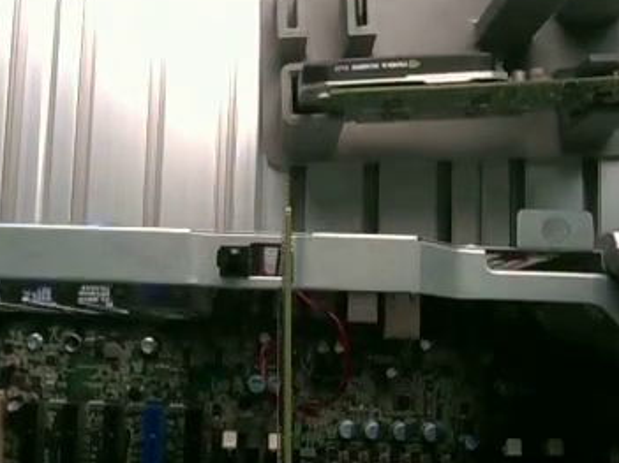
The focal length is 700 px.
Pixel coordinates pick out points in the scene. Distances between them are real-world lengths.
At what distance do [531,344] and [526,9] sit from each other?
166 mm

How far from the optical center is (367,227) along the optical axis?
0.377 meters

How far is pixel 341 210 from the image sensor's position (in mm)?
377

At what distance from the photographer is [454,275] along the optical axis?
221mm

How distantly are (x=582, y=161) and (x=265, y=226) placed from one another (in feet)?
0.578

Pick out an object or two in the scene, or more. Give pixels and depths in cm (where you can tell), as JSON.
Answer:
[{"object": "ram", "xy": [290, 389]}, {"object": "motherboard", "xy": [395, 425], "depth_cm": 33.7}, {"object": "card", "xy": [484, 85], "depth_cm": 31.2}]

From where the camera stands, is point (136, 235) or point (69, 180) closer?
point (136, 235)

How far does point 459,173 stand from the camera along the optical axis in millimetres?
386

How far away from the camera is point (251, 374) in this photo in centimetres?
34.4

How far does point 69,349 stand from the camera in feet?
1.113

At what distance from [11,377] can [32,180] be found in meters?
0.106

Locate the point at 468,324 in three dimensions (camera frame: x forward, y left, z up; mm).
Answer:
(355, -80, -48)

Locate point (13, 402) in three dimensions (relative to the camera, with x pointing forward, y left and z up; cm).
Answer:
(32.3, 14.5, -8.3)

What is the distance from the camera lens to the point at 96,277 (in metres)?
0.199

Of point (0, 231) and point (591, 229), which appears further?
point (591, 229)

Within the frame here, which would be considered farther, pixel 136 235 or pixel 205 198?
pixel 205 198

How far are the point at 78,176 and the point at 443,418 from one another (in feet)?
0.750

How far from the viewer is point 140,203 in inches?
14.51
